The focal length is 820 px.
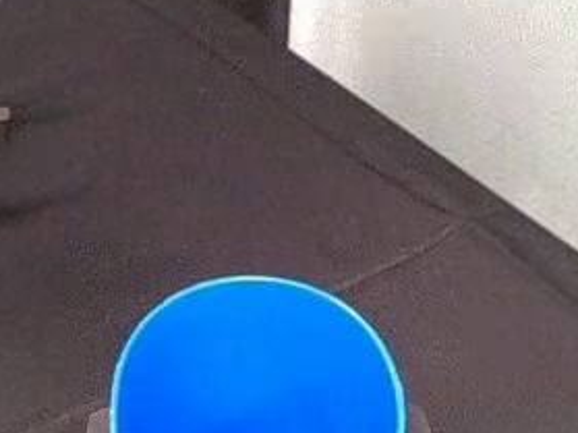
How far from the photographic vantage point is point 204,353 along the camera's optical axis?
0.600 feet

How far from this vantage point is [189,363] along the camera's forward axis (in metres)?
0.182

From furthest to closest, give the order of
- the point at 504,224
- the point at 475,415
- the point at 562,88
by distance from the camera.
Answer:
the point at 562,88 → the point at 504,224 → the point at 475,415

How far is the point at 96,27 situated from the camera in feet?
2.083

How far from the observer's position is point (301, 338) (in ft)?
0.599

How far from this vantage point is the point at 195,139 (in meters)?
0.525

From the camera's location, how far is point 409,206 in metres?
0.488

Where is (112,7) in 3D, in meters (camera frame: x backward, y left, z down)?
(-0.667, 0.147, -0.174)

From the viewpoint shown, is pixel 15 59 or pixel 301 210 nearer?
pixel 301 210

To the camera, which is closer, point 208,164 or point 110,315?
point 110,315

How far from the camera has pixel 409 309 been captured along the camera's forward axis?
421mm

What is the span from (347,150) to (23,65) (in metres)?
0.246

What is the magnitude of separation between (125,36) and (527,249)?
13.58 inches

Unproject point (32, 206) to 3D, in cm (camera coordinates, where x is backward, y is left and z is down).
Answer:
(-45.8, 14.8, -0.6)

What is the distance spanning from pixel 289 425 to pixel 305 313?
0.109 ft

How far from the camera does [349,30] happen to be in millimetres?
1011

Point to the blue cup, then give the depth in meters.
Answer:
(257,417), 0.195 meters

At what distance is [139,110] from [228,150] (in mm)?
75
